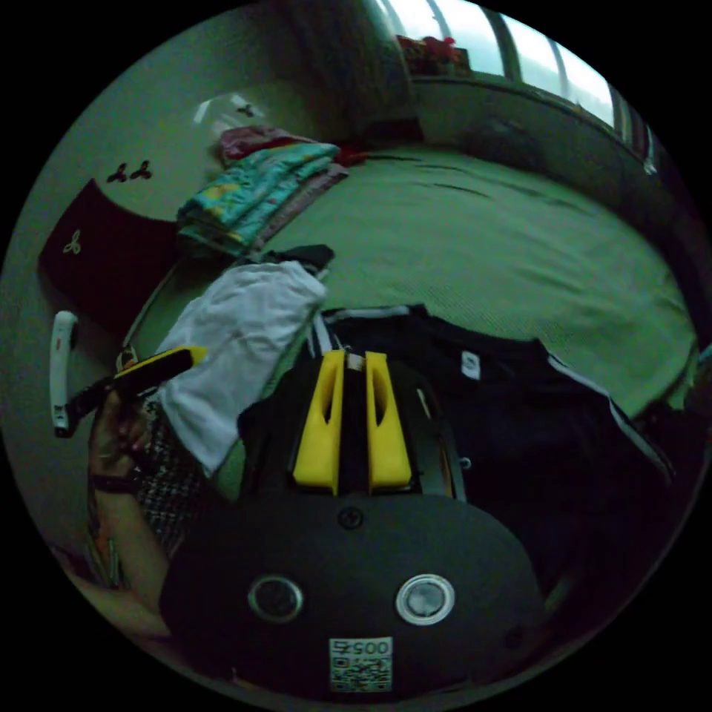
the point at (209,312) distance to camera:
34.8cm
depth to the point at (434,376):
25.0cm
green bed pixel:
(483,223)
